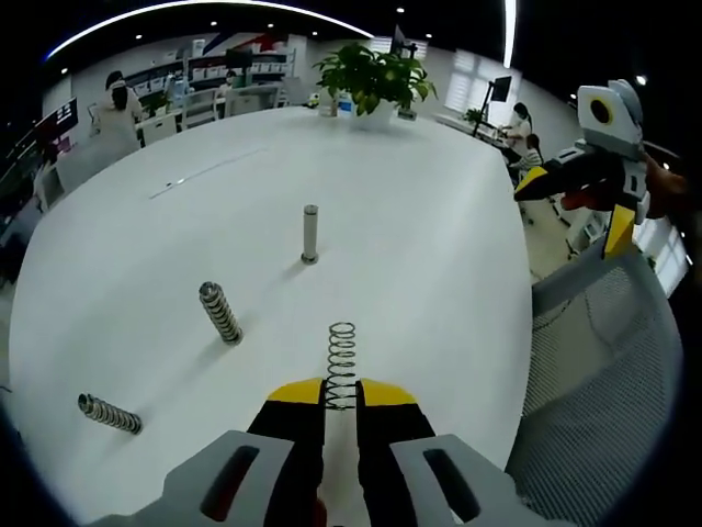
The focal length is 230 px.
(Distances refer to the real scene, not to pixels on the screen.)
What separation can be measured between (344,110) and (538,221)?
309.8 centimetres

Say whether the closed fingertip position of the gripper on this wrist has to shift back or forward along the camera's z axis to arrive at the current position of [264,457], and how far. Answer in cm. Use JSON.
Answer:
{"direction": "back", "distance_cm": 6.9}

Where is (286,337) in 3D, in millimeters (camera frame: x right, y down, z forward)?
(-44, 48, 166)

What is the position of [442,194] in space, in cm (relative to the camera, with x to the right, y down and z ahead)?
(17.9, -14.5, 38.3)

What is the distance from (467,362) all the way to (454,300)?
6.7cm

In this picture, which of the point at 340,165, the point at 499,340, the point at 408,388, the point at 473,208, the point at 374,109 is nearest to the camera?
the point at 408,388

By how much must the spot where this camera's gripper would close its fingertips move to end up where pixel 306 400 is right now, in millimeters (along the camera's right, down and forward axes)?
(-19, -8, -34)

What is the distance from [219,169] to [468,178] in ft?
1.880

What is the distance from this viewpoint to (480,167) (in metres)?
0.629

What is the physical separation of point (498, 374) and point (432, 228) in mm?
203

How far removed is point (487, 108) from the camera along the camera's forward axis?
177.6 cm

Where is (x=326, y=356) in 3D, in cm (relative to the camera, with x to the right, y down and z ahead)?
(-1.4, 5.9, 16.0)

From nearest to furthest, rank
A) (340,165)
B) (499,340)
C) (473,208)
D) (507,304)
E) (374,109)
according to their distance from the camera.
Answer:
(499,340) → (507,304) → (473,208) → (340,165) → (374,109)

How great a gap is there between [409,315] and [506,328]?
0.368 feet

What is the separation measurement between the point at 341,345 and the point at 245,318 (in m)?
0.079

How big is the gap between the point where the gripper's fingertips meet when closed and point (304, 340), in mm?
62

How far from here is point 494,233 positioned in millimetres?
320

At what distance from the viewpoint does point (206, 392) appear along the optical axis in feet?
0.410

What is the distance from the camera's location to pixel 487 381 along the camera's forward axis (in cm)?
15.4

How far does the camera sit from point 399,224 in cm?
28.8

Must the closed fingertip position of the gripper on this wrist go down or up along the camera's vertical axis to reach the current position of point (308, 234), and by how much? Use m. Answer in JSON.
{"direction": "up", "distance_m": 0.093}

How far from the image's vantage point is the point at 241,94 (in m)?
1.197

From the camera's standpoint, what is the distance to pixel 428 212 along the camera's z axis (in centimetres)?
32.3

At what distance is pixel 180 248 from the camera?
213 millimetres

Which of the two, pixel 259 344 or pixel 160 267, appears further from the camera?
pixel 160 267

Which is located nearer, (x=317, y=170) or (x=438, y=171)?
(x=317, y=170)

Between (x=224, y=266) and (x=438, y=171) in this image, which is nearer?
(x=224, y=266)
